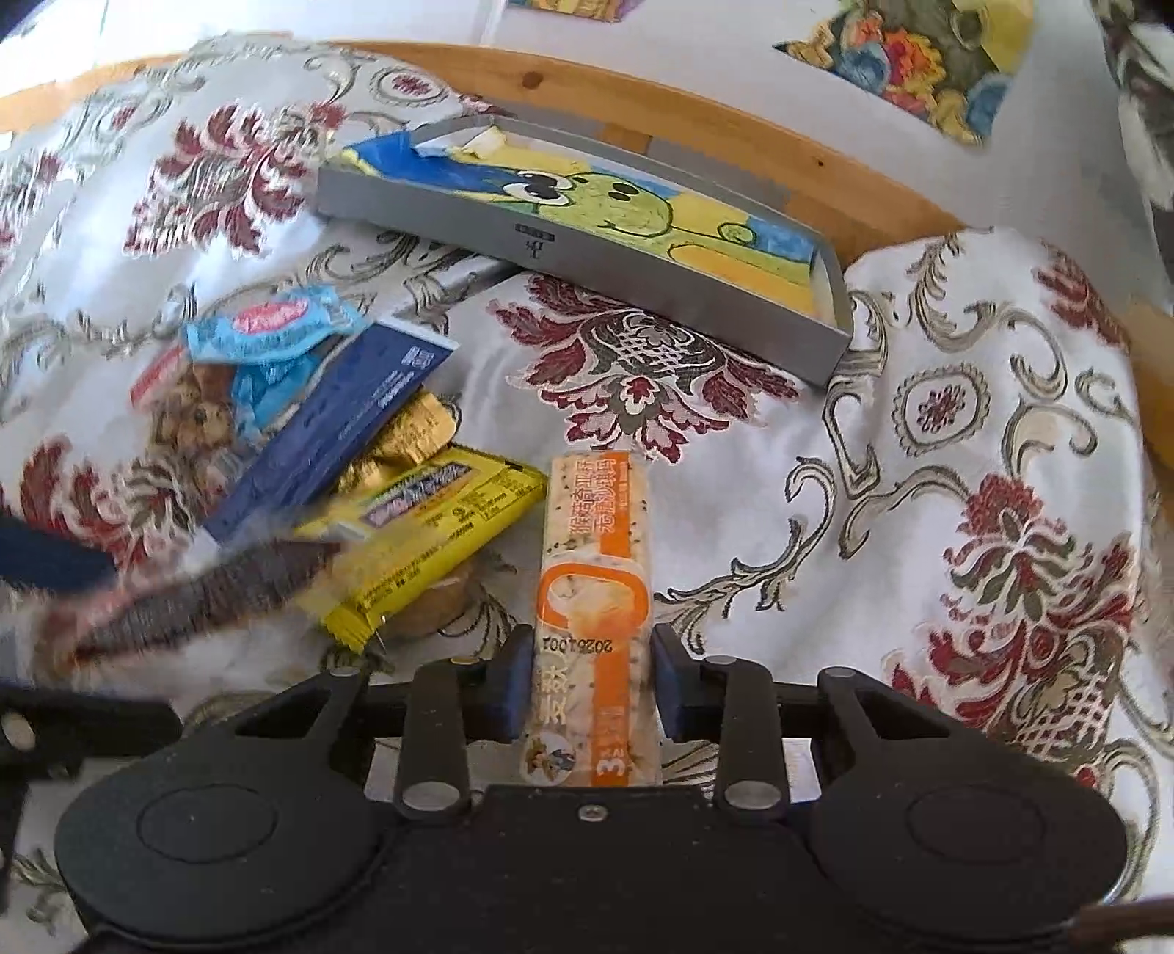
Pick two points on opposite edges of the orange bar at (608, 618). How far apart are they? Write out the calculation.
Physical size ≈ 3.0 cm
Endpoints: (536, 618), (652, 618)
Size in pixels = 652 − 536 = 116 px
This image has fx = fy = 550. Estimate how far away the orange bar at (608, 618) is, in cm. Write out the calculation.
Distance = focal length × physical size ÷ size in pixels = 550 × 3.0 ÷ 116 = 14.2 cm
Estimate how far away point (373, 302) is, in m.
0.26
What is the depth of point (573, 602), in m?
0.14
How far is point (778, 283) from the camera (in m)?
0.39
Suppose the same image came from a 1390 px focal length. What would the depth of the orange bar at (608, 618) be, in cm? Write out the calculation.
Distance = focal length × physical size ÷ size in pixels = 1390 × 3.0 ÷ 116 = 35.9 cm
